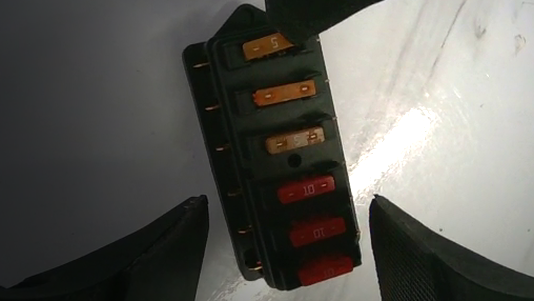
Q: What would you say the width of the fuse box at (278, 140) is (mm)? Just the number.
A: 48
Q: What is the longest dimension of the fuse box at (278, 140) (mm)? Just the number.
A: 105
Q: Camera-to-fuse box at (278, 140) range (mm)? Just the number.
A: 136
